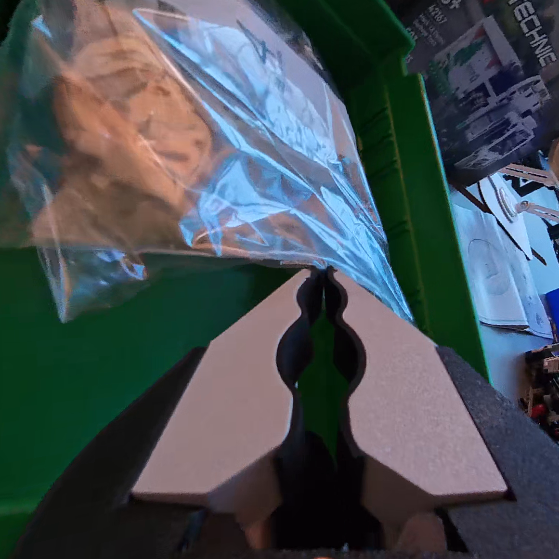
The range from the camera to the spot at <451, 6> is 312 mm.
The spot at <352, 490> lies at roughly 73 mm from the camera.
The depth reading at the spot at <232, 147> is 149 mm.
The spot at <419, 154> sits 241 mm from the camera.
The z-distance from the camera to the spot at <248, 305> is 227 mm.
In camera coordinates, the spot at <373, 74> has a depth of 291 mm.
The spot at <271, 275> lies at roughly 248 mm from the camera.
